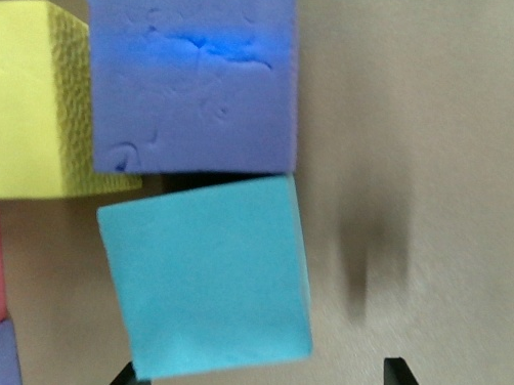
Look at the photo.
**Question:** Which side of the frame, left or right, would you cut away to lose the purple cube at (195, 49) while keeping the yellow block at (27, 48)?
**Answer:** Right

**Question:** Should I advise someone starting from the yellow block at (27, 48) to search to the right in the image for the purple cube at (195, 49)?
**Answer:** Yes

